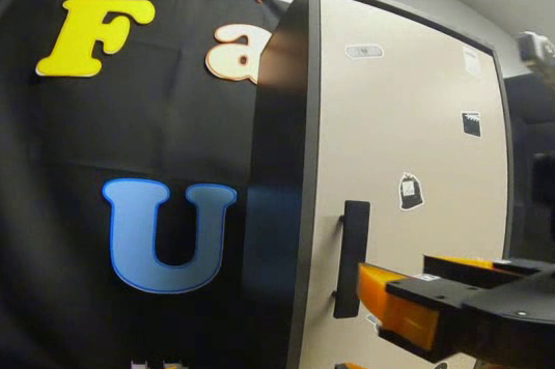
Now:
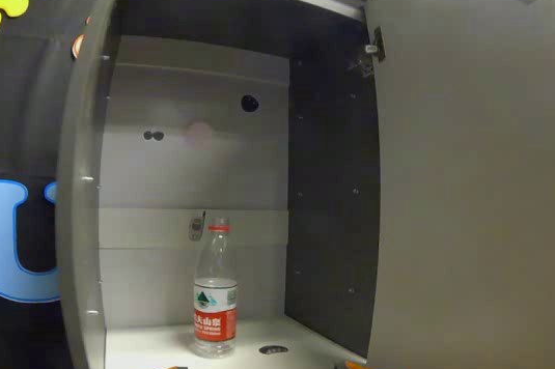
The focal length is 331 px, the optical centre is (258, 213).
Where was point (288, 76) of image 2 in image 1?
hidden
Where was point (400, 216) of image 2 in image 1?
[505, 228]
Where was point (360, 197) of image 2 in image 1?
hidden
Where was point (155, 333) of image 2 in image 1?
hidden
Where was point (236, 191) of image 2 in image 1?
hidden
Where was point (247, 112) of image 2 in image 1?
hidden
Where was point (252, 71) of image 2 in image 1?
hidden
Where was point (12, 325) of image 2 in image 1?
[140, 313]
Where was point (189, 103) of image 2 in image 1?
hidden
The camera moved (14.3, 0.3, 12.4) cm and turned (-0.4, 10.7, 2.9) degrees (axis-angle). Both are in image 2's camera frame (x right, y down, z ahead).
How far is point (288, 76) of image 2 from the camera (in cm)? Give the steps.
In image 1: hidden, so can't triangulate
Estimated depth ≈ 66.7 cm
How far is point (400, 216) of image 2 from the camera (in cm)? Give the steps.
In image 1: (505, 228)
Lens distortion: too large to triangulate
Estimated depth ≈ 37.8 cm
